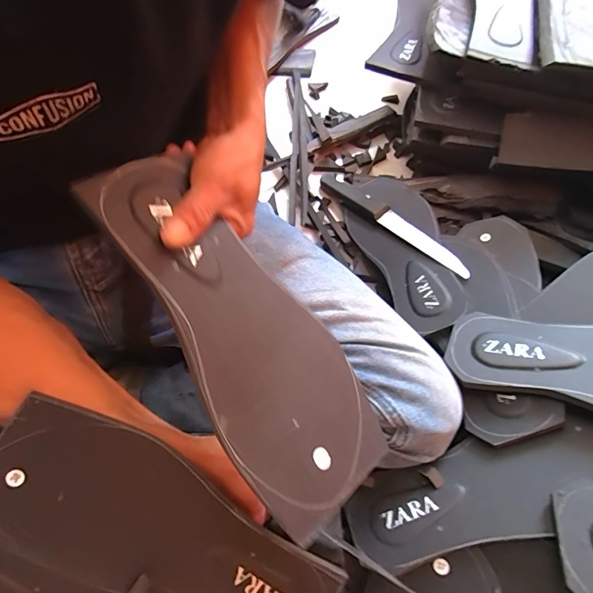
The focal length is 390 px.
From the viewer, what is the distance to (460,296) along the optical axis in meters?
0.408

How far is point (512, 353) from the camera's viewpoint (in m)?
0.341

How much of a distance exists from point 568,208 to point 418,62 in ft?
0.894

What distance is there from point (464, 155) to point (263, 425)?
0.442 meters

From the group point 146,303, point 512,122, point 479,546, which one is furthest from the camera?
point 512,122

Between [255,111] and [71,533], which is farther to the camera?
[255,111]

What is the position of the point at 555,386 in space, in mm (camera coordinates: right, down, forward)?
(208, 72, 310)

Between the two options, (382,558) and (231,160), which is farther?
(382,558)

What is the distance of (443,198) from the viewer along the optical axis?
0.538 metres

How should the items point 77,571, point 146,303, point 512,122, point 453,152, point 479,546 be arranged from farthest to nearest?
1. point 453,152
2. point 512,122
3. point 146,303
4. point 479,546
5. point 77,571

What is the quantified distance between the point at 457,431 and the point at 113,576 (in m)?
0.286

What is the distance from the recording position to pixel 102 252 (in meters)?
0.344

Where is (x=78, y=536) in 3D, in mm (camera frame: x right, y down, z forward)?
(-145, 160, 258)

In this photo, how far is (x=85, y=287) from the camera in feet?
1.149

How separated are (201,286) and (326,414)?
0.121 m

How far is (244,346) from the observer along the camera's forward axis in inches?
10.29

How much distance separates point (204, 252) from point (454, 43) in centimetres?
42.0

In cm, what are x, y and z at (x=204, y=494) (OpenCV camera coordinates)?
(-6.4, 13.8, 27.0)

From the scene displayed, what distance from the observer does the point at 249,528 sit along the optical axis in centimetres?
27.8

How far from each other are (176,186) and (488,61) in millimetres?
393

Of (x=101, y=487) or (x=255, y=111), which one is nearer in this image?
(x=101, y=487)

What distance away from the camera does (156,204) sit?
259 millimetres

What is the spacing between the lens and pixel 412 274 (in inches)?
17.68
